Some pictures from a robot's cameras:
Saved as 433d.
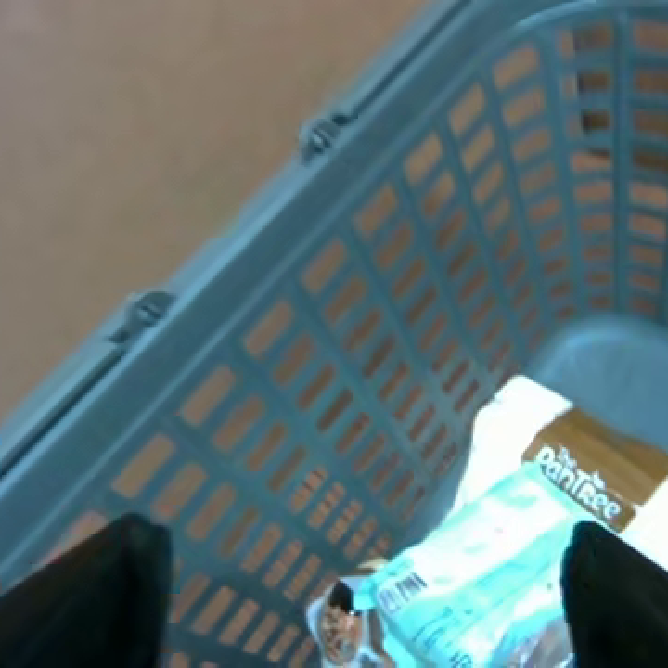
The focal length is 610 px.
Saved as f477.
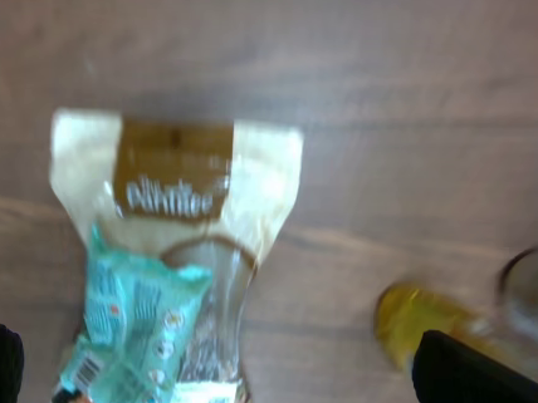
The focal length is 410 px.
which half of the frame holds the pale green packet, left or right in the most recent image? left
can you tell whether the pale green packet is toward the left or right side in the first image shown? right
